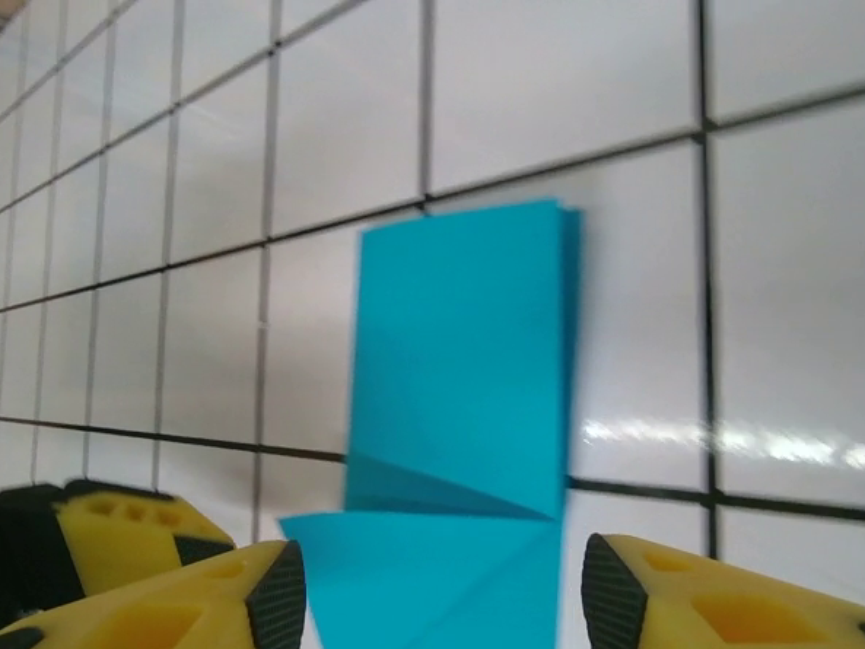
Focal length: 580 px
How far do the arm's fingertips sit from the faint glare near [724, 438]?
[1] 54 mm
[2] 95 mm
[2] 95 mm
